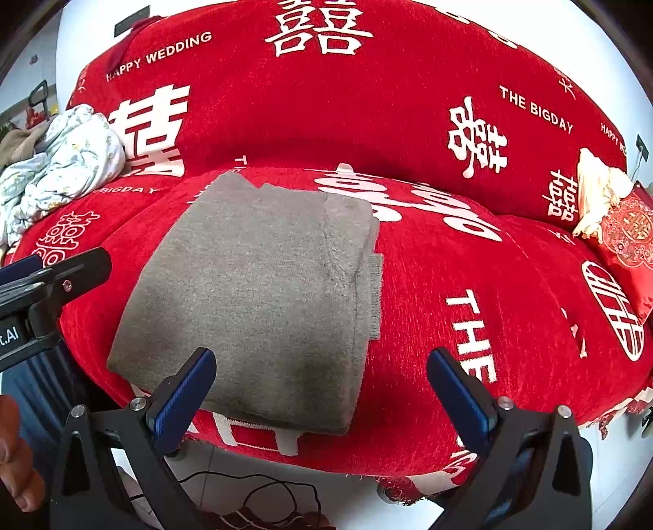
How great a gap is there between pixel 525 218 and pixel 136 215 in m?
0.899

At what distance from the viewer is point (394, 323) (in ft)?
0.692

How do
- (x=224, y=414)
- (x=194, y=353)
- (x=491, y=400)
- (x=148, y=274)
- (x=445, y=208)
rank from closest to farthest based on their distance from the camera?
(x=491, y=400)
(x=194, y=353)
(x=224, y=414)
(x=148, y=274)
(x=445, y=208)

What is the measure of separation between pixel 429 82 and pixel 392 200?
0.337 m

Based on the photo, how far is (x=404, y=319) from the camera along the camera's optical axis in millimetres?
214

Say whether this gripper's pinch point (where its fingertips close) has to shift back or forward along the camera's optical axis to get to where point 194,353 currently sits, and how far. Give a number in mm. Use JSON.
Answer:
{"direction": "back", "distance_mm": 34}

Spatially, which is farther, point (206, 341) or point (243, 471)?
point (243, 471)

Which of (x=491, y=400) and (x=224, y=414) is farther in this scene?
(x=224, y=414)

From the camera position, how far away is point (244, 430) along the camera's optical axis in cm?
18.6

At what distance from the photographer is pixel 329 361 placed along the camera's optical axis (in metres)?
0.155

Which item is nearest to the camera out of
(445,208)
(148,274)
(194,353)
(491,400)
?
(491,400)

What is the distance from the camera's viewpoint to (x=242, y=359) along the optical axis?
15.3 centimetres

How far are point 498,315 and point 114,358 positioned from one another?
36.5 centimetres

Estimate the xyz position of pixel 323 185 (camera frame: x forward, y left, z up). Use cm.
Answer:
(43.1, -0.5, 16.7)

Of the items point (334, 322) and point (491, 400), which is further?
point (334, 322)

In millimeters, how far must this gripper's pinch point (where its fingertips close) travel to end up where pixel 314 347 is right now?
30

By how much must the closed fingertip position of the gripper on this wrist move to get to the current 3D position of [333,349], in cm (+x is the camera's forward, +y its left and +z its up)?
(2.8, -0.7, -1.0)

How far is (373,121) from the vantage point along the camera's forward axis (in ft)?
1.454

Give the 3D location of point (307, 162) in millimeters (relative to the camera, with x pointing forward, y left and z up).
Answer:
(530, 30, 263)

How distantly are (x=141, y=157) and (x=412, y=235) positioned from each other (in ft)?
2.437

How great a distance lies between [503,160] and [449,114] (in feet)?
0.592

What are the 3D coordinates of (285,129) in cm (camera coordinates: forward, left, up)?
(47.4, 7.7, 32.2)

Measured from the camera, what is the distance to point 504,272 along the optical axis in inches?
10.62

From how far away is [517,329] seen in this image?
0.675 feet

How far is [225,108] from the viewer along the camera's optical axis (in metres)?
0.463

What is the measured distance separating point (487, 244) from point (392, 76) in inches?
16.20

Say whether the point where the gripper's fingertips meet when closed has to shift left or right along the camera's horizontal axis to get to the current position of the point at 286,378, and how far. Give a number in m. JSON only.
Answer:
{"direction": "left", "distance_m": 0.023}
